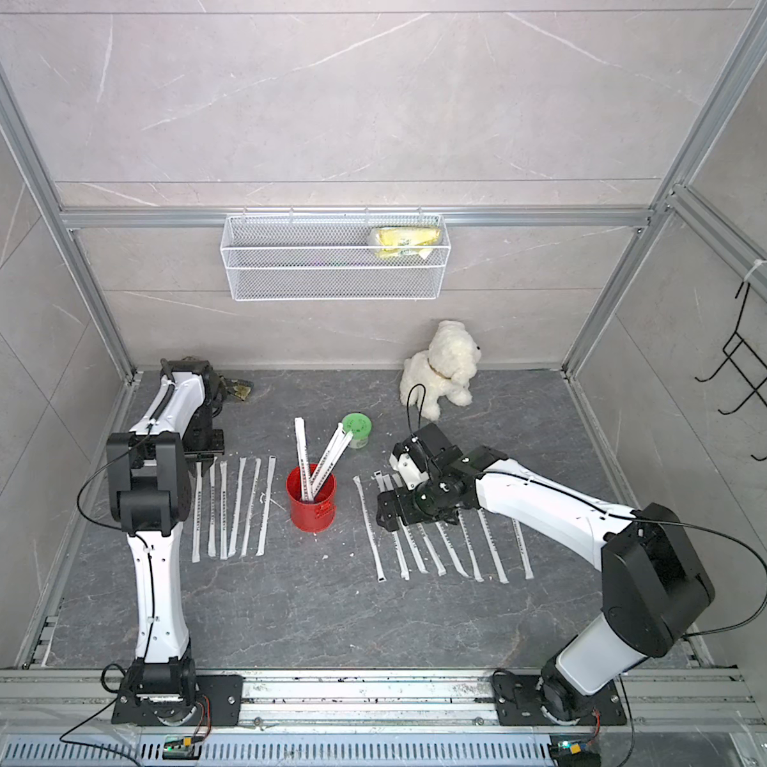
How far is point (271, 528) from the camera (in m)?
0.943
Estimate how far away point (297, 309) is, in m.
1.133
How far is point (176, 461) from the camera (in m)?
0.608
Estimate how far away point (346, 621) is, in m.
0.836
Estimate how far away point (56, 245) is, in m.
0.958
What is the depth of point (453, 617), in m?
0.835
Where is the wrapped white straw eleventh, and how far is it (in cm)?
(236, 514), 96.2 cm
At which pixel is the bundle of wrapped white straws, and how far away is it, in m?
(310, 482), 0.911 m
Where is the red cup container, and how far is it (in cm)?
(312, 516), 88.5 cm
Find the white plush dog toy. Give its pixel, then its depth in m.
(445, 369), 1.017 m
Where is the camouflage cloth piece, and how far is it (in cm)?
(241, 390), 116.5 cm
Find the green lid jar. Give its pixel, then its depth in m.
(360, 424), 1.053 m
